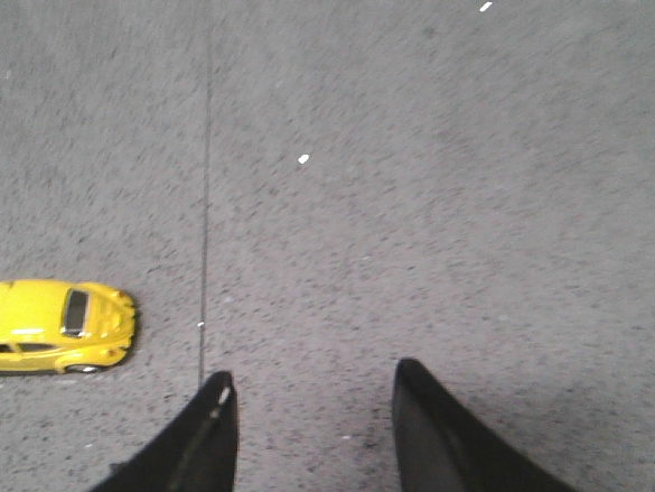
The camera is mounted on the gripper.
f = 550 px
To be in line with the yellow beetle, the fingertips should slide 14.7 centimeters left.
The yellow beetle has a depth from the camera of 27.1 centimeters.
